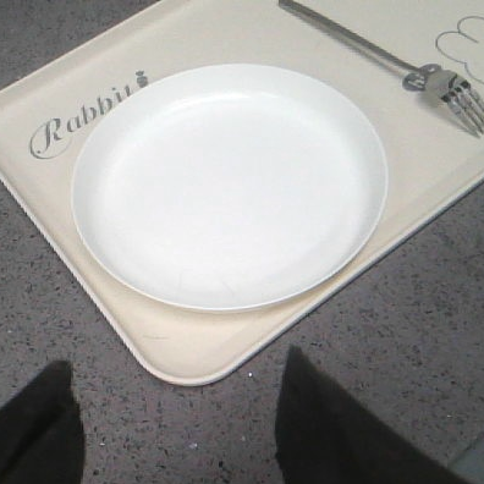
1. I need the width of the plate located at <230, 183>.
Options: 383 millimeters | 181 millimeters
181 millimeters
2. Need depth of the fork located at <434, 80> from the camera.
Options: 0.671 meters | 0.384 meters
0.384 meters
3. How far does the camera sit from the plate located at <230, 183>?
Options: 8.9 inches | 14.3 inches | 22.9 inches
14.3 inches
